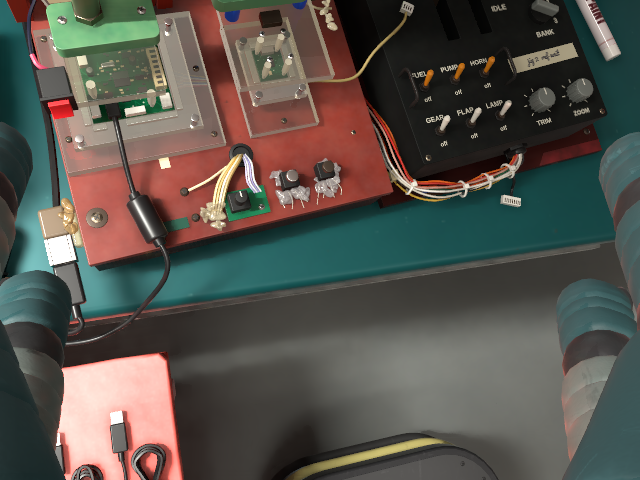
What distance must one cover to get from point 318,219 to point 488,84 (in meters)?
0.188

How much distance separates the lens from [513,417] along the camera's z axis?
1.325m

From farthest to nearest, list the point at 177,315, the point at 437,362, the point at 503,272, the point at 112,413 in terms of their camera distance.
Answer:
1. the point at 503,272
2. the point at 437,362
3. the point at 177,315
4. the point at 112,413

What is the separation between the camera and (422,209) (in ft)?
1.736

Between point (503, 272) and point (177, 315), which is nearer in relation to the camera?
point (177, 315)

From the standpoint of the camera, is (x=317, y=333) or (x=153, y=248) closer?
(x=153, y=248)

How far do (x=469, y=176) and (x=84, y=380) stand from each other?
452 mm

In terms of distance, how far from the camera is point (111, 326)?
3.755 ft

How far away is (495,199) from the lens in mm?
551

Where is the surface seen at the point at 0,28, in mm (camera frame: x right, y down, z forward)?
(-260, -172, 464)

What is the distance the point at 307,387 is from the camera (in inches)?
48.01

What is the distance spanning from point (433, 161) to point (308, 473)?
74.6cm

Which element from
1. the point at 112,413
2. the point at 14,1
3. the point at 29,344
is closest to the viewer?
the point at 29,344

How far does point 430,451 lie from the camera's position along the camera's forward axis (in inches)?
39.74

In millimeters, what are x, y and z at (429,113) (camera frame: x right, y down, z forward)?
(91, -105, 475)

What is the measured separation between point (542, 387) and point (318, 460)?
0.596 meters

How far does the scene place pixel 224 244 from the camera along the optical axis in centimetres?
47.7

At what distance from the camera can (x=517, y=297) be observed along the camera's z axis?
1386 mm

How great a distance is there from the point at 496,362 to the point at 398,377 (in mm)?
249

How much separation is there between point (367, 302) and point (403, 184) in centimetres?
82.0

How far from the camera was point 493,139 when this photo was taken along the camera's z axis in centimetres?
48.6

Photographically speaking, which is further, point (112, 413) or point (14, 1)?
point (112, 413)

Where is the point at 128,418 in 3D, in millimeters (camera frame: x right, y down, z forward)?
(-207, 192, 615)
